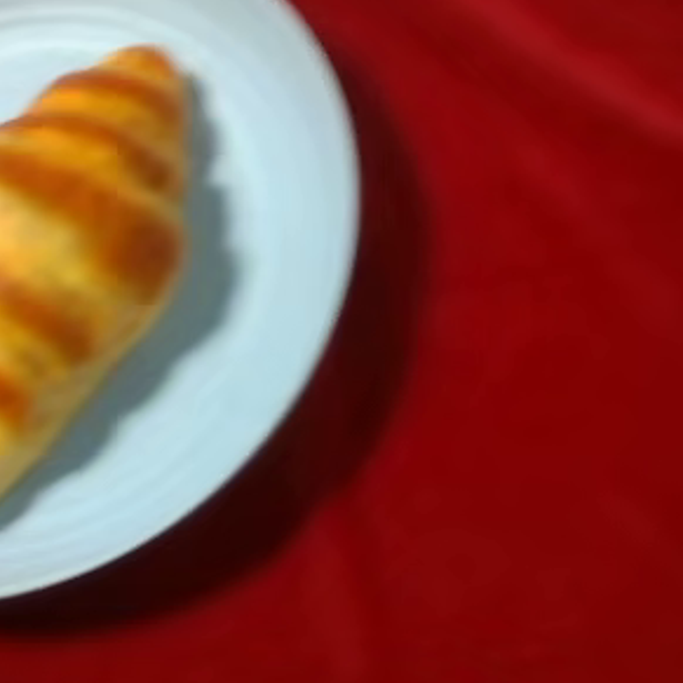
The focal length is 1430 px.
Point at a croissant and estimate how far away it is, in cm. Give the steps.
Pixel: (50, 252)
Endpoints: (33, 463), (66, 75)
Span in the image = √((66 − 33)² + (463 − 75)²) = 389 px
Real span ≈ 11.7 cm
Distance = focal length × real span ÷ span in the image = 1430 × 11.7 ÷ 389 = 43.0 cm
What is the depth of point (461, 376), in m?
0.42
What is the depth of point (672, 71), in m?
0.44
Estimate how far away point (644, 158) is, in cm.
42.9
